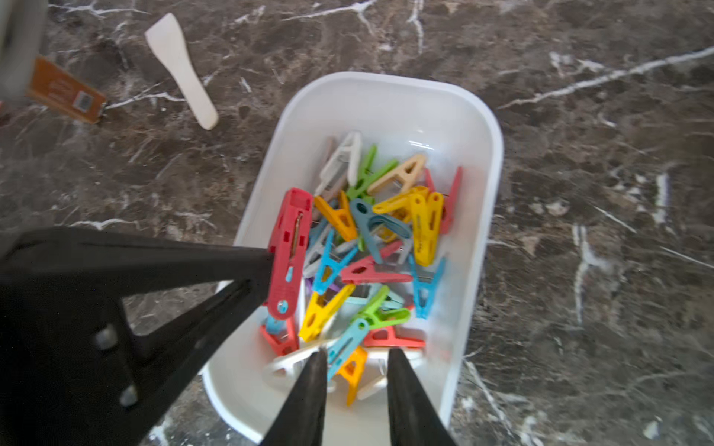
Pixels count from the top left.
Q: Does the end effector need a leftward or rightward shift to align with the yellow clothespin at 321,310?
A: left
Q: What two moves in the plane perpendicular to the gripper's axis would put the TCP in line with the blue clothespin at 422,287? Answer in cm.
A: right 5.3, down 4.5
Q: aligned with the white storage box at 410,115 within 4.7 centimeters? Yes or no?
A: no
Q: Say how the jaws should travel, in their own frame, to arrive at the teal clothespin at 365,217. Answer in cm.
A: right 0.7, up 0.1, forward 11.8
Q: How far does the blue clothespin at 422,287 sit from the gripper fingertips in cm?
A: 11.8
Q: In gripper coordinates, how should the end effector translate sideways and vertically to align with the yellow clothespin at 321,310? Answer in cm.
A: left 2.8, down 5.9
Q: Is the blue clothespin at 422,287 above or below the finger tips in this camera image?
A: above
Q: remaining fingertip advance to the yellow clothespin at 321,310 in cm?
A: 8.5
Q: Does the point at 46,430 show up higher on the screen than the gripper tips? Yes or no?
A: no
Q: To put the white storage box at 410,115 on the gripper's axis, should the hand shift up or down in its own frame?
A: up
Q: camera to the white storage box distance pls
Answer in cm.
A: 20.9
